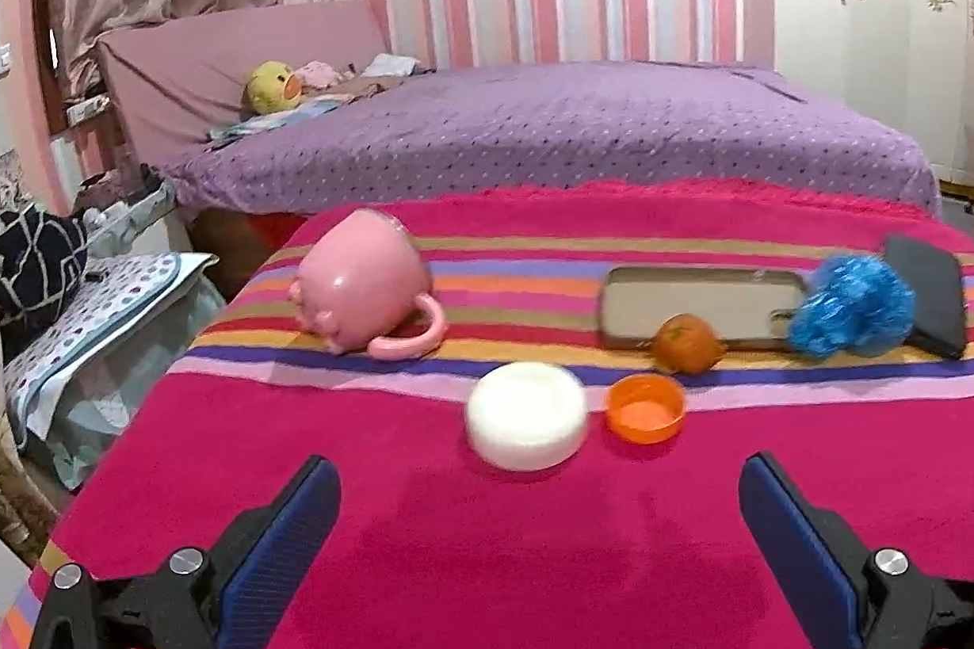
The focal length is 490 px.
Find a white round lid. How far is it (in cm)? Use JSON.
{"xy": [525, 416], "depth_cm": 22.6}
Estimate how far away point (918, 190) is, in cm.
82.4
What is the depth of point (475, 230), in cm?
40.7
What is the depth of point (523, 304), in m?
0.326
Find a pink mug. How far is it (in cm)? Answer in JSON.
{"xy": [367, 289], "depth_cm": 27.4}
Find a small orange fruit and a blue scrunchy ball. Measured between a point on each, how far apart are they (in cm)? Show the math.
Small orange fruit: at (686, 343), depth ≈ 25.5 cm
Blue scrunchy ball: at (853, 307), depth ≈ 24.1 cm
Gap in the image plane ≈ 10.5 cm
Depth gap = 25.5 - 24.1 = 1.4 cm
Straight-line distance = √(gap in the image plane² + depth gap²) = √(10.5² + 1.4²) = 10.6 cm
